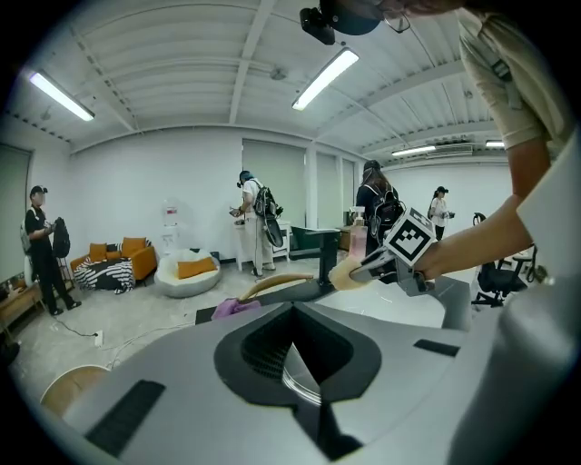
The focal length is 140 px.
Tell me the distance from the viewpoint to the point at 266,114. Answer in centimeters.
That's 210.9 cm.

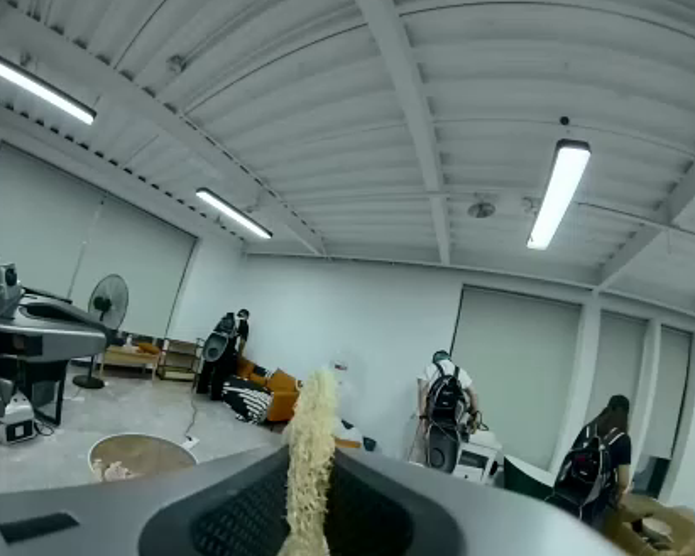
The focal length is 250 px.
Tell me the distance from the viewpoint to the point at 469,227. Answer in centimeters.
That's 267.8 cm.

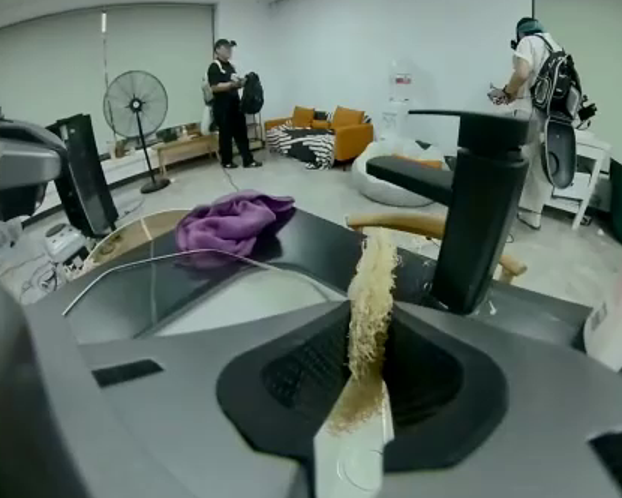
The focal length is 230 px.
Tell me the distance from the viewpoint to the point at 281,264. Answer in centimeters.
That's 28.8 cm.

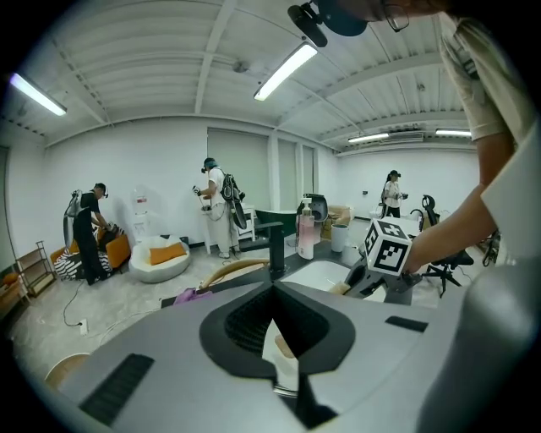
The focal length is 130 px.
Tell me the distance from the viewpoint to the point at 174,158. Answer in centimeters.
That's 199.7 cm.

